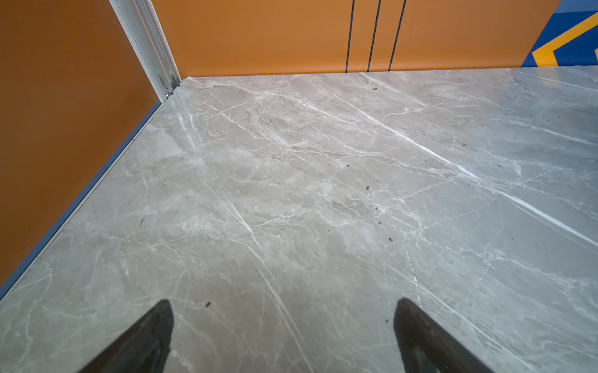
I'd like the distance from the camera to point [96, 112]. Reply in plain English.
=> I'd estimate 0.308 meters.
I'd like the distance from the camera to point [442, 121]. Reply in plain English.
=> I'd estimate 0.286 meters.
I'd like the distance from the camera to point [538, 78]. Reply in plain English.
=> I'd estimate 0.332 meters.
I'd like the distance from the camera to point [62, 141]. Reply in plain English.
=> I'd estimate 0.266 meters.
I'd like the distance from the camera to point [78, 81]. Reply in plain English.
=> I'd estimate 0.282 meters.
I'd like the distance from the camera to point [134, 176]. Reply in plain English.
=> I'd estimate 0.252 meters.
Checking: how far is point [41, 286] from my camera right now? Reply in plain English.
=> 0.176 meters, roughly.
